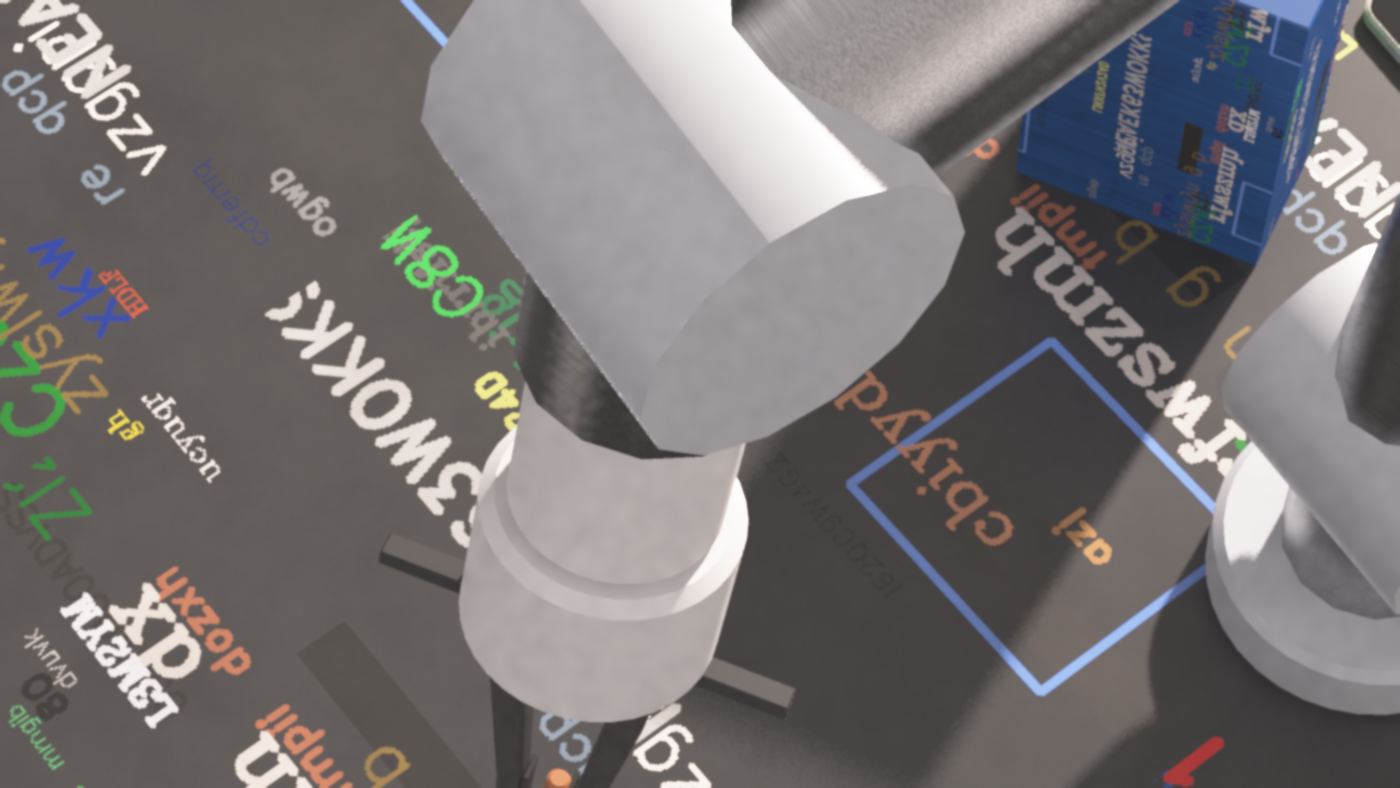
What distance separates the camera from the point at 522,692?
40.95 inches

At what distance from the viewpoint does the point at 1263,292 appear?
4.990 feet

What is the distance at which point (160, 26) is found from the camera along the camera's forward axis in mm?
1596

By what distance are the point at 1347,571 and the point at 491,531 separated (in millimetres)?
477

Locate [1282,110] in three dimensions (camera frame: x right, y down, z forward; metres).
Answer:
(0.227, -0.110, 1.428)

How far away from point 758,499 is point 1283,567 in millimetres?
212

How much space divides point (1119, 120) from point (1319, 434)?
0.213m

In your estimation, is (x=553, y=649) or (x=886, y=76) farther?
(x=553, y=649)

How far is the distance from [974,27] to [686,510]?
0.561ft

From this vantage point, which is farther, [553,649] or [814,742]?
[814,742]

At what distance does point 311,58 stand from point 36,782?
1.150 ft

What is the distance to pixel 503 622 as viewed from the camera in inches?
40.34

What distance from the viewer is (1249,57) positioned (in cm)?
140.9

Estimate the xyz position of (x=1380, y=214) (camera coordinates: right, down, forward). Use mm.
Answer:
(286, -75, 1539)

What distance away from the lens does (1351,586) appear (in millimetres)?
1391

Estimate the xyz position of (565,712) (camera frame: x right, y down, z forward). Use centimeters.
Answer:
(-3.8, 9.0, 104.0)

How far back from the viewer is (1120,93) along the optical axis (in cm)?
146.9

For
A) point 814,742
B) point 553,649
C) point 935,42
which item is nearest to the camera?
point 935,42

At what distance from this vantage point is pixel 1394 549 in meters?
1.306

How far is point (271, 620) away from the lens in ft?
4.769

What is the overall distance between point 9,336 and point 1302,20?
54.5 centimetres

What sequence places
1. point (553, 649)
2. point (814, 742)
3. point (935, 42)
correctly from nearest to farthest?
1. point (935, 42)
2. point (553, 649)
3. point (814, 742)

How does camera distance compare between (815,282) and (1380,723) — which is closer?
(815,282)
